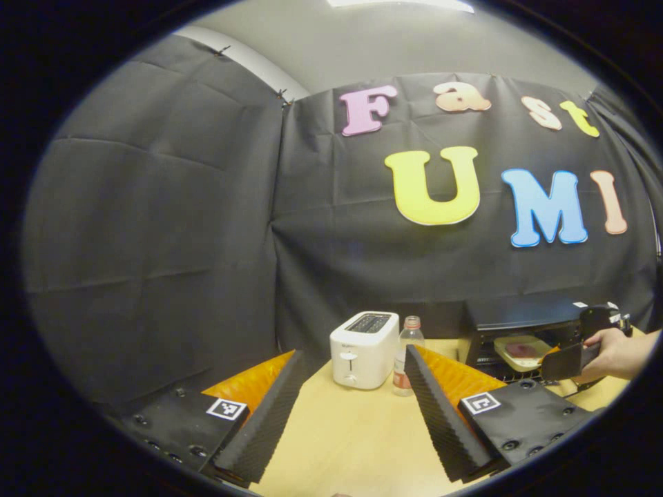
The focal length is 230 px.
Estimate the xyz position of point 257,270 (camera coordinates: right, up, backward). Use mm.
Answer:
(-271, -89, -777)

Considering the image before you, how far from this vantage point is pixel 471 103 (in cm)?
63.7

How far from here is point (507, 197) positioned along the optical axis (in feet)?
1.91

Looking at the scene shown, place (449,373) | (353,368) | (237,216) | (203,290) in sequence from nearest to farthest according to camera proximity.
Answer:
(449,373)
(353,368)
(203,290)
(237,216)

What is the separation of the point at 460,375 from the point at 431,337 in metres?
0.72

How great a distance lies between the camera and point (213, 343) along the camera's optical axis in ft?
1.85

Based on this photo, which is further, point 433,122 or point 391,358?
point 433,122

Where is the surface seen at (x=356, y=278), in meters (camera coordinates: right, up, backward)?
(0.090, -0.126, -0.806)

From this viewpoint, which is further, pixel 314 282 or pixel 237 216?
pixel 314 282

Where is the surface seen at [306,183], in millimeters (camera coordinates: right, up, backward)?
(-107, 316, -903)

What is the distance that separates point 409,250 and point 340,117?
0.82 metres

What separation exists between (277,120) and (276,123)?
38 mm

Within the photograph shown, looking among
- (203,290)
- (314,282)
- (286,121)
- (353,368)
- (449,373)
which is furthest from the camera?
(286,121)

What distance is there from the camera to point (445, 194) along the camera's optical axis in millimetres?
692

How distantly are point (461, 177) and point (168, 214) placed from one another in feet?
3.15

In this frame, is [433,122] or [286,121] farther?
[286,121]

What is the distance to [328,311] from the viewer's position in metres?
0.87

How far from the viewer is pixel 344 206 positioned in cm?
83.9

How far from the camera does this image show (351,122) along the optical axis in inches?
35.86

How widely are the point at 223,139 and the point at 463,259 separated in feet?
3.31

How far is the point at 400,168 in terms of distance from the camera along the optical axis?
0.76 meters

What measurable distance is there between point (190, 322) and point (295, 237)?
0.54 meters

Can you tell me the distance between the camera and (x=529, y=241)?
532mm
